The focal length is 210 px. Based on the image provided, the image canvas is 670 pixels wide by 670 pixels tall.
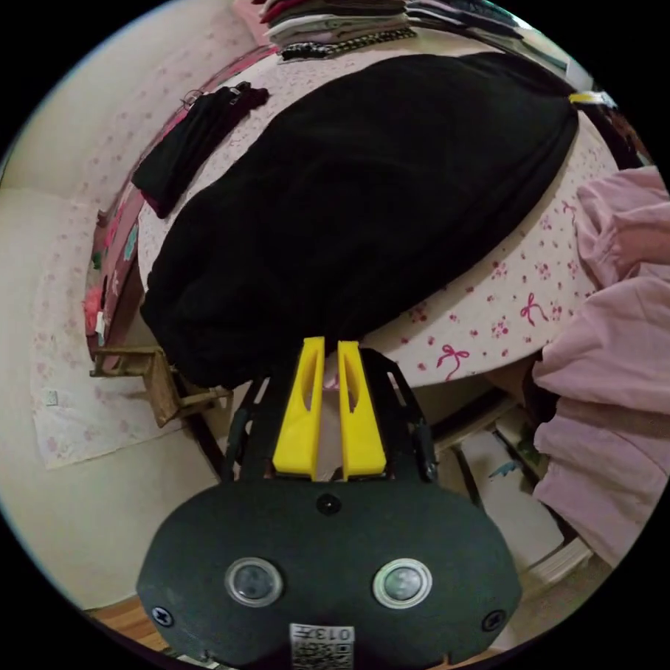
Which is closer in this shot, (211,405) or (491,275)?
(491,275)

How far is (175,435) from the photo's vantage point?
48.51 inches

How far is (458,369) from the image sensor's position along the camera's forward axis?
6.93 inches

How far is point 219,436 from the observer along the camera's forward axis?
148.1cm

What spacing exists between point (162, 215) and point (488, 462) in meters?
1.065

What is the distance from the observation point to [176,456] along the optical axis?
113.7 cm

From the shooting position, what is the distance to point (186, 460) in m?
1.190

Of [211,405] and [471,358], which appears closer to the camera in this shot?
[471,358]

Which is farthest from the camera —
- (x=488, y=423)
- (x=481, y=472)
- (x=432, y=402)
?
(x=432, y=402)

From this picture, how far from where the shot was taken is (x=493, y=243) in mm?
158

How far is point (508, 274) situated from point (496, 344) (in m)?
0.070

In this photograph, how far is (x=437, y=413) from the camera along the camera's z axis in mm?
936

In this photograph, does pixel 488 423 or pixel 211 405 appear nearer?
pixel 488 423

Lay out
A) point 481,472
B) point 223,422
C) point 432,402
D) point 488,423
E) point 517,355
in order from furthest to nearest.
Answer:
point 223,422 → point 432,402 → point 488,423 → point 481,472 → point 517,355

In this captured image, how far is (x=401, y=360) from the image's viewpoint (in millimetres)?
194

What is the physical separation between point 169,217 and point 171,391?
3.417 feet

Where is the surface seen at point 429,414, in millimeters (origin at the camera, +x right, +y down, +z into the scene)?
(477, 396, 942)

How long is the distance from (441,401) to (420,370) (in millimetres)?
922

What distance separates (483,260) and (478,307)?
0.049 meters

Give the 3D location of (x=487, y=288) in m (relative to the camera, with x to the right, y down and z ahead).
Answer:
(0.148, -0.047, 0.168)

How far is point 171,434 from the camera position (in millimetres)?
1204

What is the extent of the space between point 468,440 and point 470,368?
621 mm

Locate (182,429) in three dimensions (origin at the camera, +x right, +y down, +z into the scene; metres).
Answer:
(-1.250, 0.760, 1.319)
